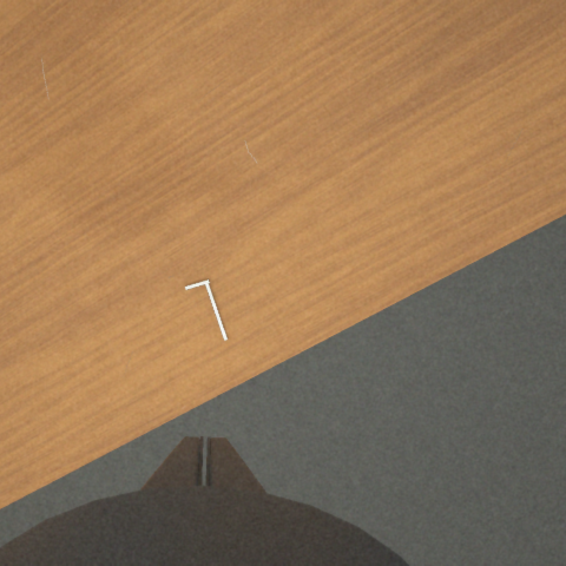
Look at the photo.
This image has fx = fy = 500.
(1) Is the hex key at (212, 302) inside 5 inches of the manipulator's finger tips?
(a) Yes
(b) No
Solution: (b)
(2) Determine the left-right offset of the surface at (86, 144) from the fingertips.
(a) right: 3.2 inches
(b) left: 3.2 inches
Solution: (b)
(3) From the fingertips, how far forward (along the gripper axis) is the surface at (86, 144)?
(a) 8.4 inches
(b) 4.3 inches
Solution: (a)
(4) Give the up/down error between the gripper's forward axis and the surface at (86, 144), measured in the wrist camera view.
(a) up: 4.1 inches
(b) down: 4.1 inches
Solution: (a)
